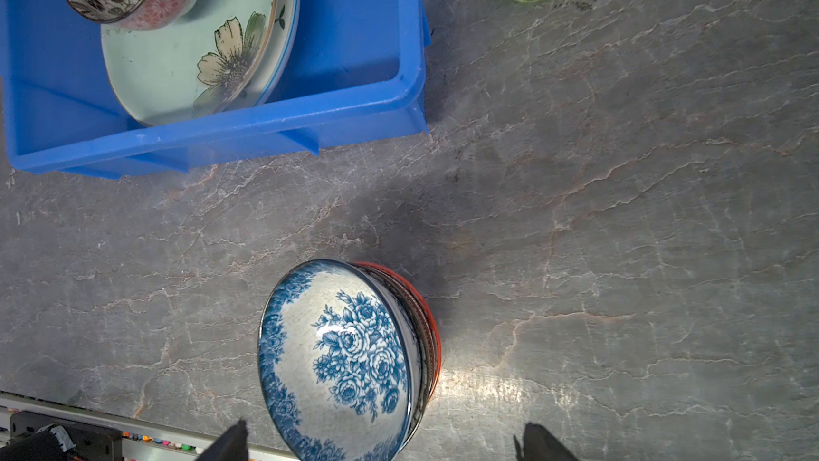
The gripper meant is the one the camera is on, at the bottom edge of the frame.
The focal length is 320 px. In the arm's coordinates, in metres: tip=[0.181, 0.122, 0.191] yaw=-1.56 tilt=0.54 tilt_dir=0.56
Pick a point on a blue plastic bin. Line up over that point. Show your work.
Blue plastic bin: pixel (349, 91)
Spot straight below the gripper: (431, 352)
Error right in the image ≈ -0.043 m
Error up in the image ≈ 0.139 m
Image right, in the arm's axes = (cos(yaw), sin(yaw)) = (cos(-1.56), sin(-1.56)) = (0.011, -1.000)
Image up, in the arm's axes = (-sin(yaw), cos(yaw)) = (1.000, 0.011)
Move = error right × image right + error up × image up = -0.043 × (0.011, -1.000) + 0.139 × (1.000, 0.011) = (0.139, 0.045) m
Goal = tip + move = (0.181, 0.122) + (0.139, 0.045) = (0.320, 0.167) m
Length of the move = √(0.139² + 0.045²) = 0.146 m
Lined up to begin with (within 0.02 m)? 0.146 ≥ 0.02, so no
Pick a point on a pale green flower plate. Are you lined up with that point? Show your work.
Pale green flower plate: pixel (204, 65)
Spot straight below the gripper: (431, 352)
Error right in the image ≈ -0.208 m
Error up in the image ≈ 0.210 m
Image right, in the arm's axes = (cos(yaw), sin(yaw)) = (cos(-1.56), sin(-1.56)) = (0.011, -1.000)
Image up, in the arm's axes = (-sin(yaw), cos(yaw)) = (1.000, 0.011)
Move = error right × image right + error up × image up = -0.208 × (0.011, -1.000) + 0.210 × (1.000, 0.011) = (0.208, 0.210) m
Goal = tip + move = (0.181, 0.122) + (0.208, 0.210) = (0.389, 0.332) m
Length of the move = √(0.208² + 0.210²) = 0.296 m
Lined up (within 0.02 m)? 0.296 ≥ 0.02, so no
